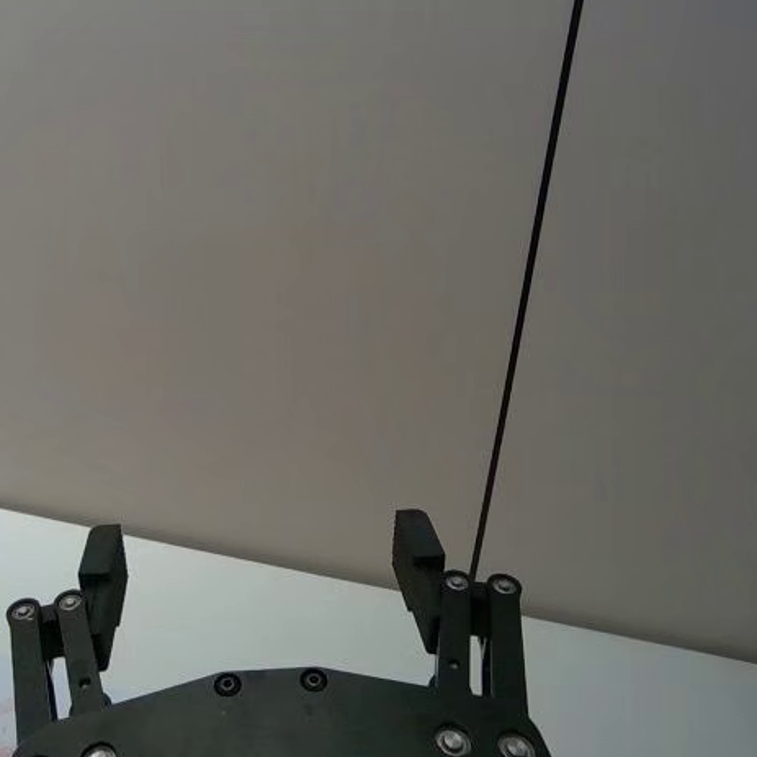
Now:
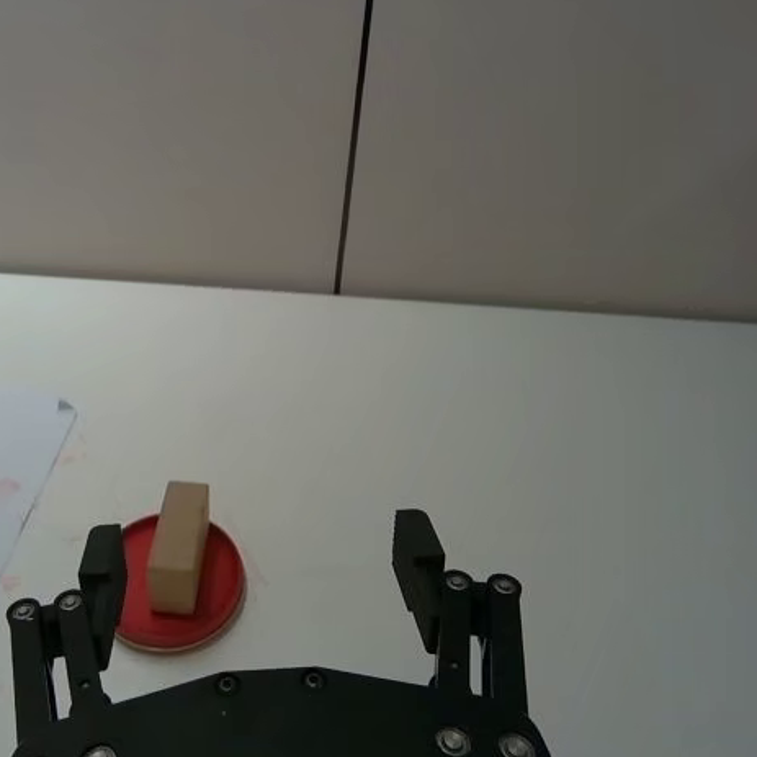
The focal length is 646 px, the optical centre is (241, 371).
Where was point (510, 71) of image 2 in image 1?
[673, 420]
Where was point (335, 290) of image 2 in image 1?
hidden
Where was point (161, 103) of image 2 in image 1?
[306, 410]
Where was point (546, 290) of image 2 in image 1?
[723, 639]
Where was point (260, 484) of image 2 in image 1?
out of view
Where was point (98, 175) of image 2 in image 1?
[237, 463]
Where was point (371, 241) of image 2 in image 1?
[513, 559]
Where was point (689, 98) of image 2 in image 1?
out of view
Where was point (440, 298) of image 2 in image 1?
[590, 627]
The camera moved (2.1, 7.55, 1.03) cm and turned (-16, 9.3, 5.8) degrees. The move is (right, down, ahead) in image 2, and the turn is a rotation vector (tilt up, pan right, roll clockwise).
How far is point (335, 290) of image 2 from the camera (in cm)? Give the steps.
In image 1: hidden, so can't triangulate
Depth by eye: about 48.0 cm
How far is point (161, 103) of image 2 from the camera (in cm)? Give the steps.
In image 1: (306, 410)
Lens distortion: small
With the camera's turn undone = (306, 410) rotated by (16, -9.3, -5.8) degrees = (195, 226)
Disparity in y = 226 - 103 = 123 px
Pixels from centre = 226 - 371 = -145 px
Depth = (focal length * move down - pixels from centre * move ahead) / disparity = (646 * 7.55 - (-145) * 1.03) / 123 = (4877.3 - (-149.35)) / 123 = 5026.65 / 123 = 40.9 cm
